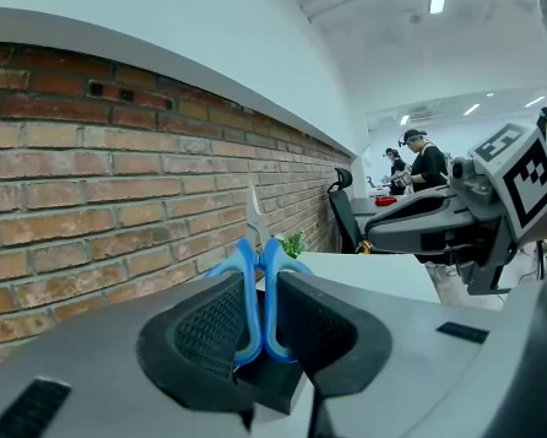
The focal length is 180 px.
Q: Which one is closer to the lens, the spot at (x=135, y=205) or the spot at (x=279, y=107), in this image?
A: The spot at (x=135, y=205)
Q: Estimate the distance from the camera to the spot at (x=272, y=288).
A: About 0.115 m
Q: What distance separates the spot at (x=135, y=70) from the spot at (x=125, y=54)?
A: About 0.097 m
Q: Depth to the spot at (x=135, y=70), please.
A: About 0.304 m
Q: Compute the depth of the spot at (x=125, y=54) in camera coordinates.
A: About 0.223 m
